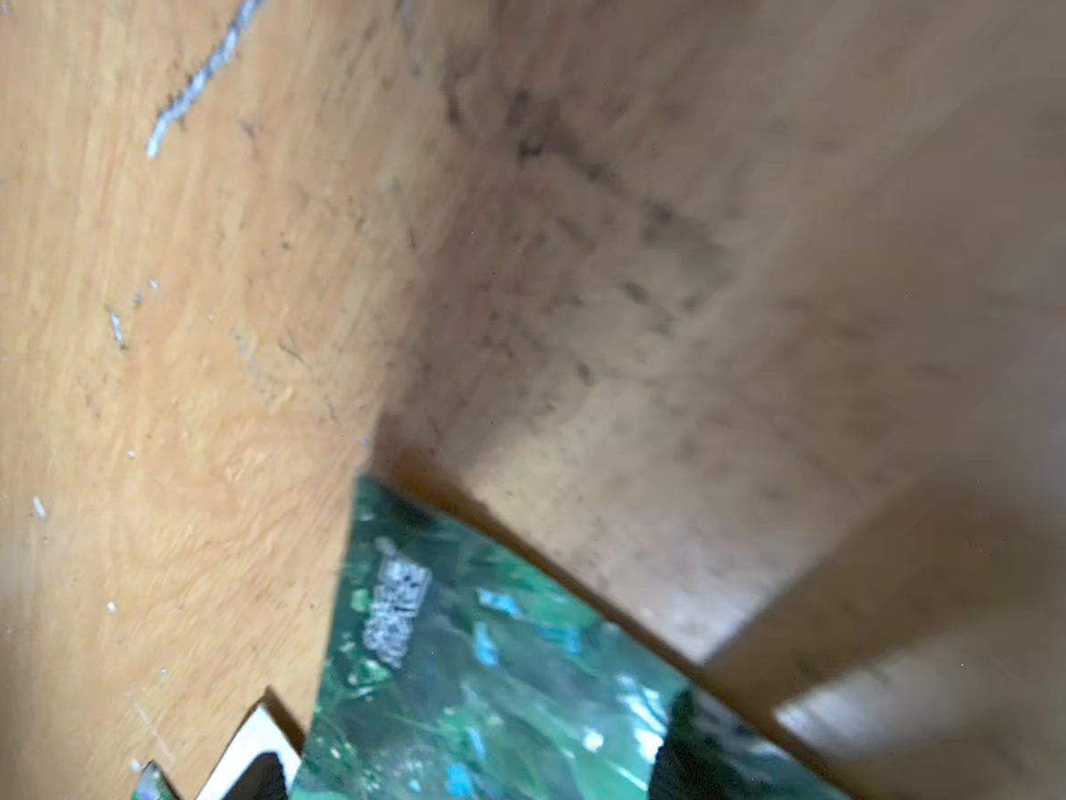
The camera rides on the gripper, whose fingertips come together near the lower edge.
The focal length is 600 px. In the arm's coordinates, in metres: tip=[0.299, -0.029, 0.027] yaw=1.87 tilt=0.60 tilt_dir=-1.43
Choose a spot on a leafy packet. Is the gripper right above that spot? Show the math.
Leafy packet: at (423, 633)
Spot straight below the gripper: (510, 709)
Gap right in the picture ≈ -0.020 m
Gap up in the picture ≈ 0.007 m
Picture right, in the arm's axes = (cos(yaw), sin(yaw)) = (cos(1.87), sin(1.87)) = (-0.295, 0.956)
Picture up, in the arm's axes = (-sin(yaw), cos(yaw)) = (-0.956, -0.295)
Move = gap right × picture right + gap up × picture up = -0.020 × (-0.295, 0.956) + 0.007 × (-0.956, -0.295) = (-0.001, -0.021) m
Target = tip + move = (0.299, -0.029) + (-0.001, -0.021) = (0.298, -0.050) m
Length of the move = √((-0.001)² + (-0.021)²) = 0.021 m
Lined up (within 0.02 m)? 0.021 ≥ 0.02, so no
